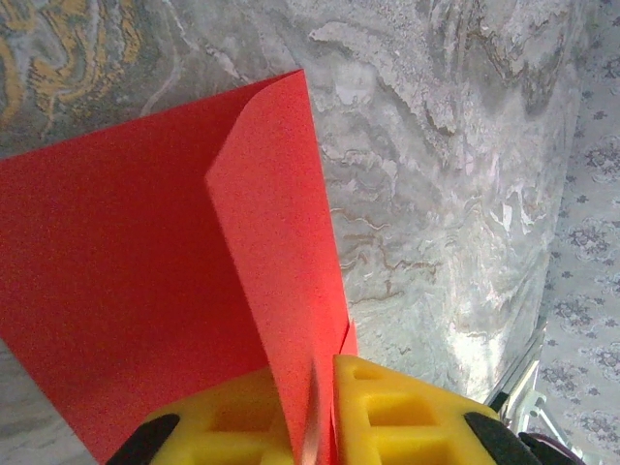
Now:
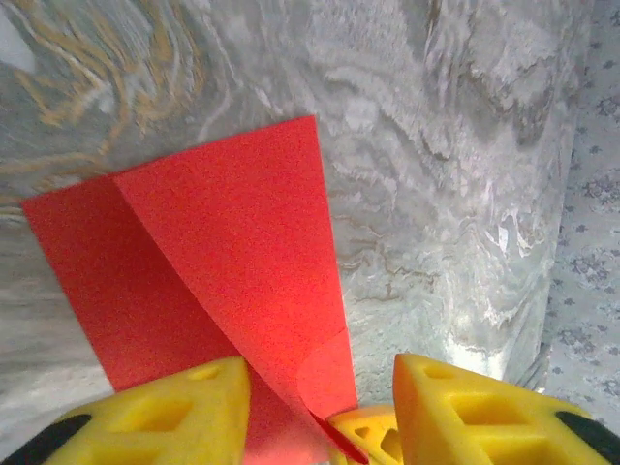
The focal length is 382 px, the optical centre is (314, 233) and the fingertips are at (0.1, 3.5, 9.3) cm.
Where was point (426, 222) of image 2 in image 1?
[429, 207]
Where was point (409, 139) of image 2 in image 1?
[411, 112]
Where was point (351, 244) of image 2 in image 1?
[345, 241]
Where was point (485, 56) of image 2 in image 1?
[496, 11]
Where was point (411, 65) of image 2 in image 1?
[414, 21]
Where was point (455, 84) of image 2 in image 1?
[463, 45]
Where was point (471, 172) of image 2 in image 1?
[477, 147]
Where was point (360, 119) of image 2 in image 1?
[354, 90]
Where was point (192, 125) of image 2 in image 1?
[126, 106]
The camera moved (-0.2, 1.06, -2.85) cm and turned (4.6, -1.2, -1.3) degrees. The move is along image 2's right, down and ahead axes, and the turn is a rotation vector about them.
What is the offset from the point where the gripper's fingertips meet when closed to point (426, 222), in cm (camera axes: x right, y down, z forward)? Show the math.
Match in image 1: (429, 207)
Lens distortion: small
With the camera's turn undone = (429, 207) rotated by (-4.6, 1.2, 1.3) degrees = (438, 240)
Parallax in y = 240 − 222 = 18 px
Pixels from centre = 240 − 233 = 7 px
Depth = (focal length × move down − pixels from centre × move ahead) ÷ parallax = (382 × 1.06 − 7 × (-2.85)) ÷ 18 = (404.92 − (-19.95)) ÷ 18 = 424.87 ÷ 18 = 23.6 cm
Right of the camera = (x − centre x) × depth ÷ focal length = (426 − 314) × 23.6 ÷ 382 = 6.9 cm
Down from the camera = (y − centre y) × depth ÷ focal length = (222 − 233) × 23.6 ÷ 382 = -0.7 cm
Offset = (right, down, depth) − fingertips = (6.9, -0.7, 23.6) − (0.1, 3.5, 9.3) = (6.8, -4.2, 14.3) cm
Between the fingers? no
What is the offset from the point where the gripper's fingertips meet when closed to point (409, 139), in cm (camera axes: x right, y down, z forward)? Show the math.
Match in image 1: (411, 112)
Lens distortion: small
With the camera's turn undone = (411, 112) rotated by (-4.6, 1.2, 1.3) degrees = (420, 147)
Parallax in x = 420 − 409 = 11 px
Pixels from centre = 420 − 314 = 106 px
Depth = (focal length × move right − pixels from centre × move ahead) ÷ parallax = (382 × (-0.2) − 106 × (-2.85)) ÷ 11 = (-76.4 − (-302.1)) ÷ 11 = 225.7 ÷ 11 = 20.5 cm
Right of the camera = (x − centre x) × depth ÷ focal length = (409 − 314) × 20.5 ÷ 382 = 5.1 cm
Down from the camera = (y − centre y) × depth ÷ focal length = (139 − 233) × 20.5 ÷ 382 = -5.0 cm
Offset = (right, down, depth) − fingertips = (5.1, -5.0, 20.5) − (0.1, 3.5, 9.3) = (5.0, -8.5, 11.2) cm
Between the fingers? no
